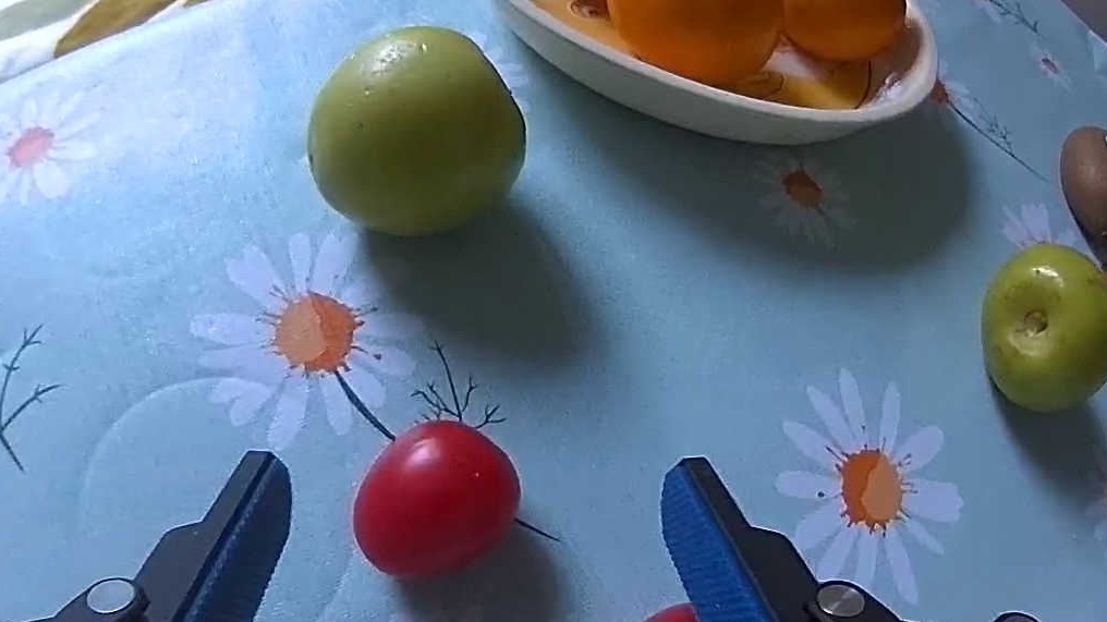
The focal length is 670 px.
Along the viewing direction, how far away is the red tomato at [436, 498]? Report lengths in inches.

Close to 5.0 inches.

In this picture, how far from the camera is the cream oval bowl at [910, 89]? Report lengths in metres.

I'd estimate 0.191 metres.

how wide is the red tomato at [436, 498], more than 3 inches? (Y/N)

N

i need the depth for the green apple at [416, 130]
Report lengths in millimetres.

Close to 148 millimetres.

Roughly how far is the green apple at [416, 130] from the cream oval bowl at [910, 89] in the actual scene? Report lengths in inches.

roughly 6.8 inches

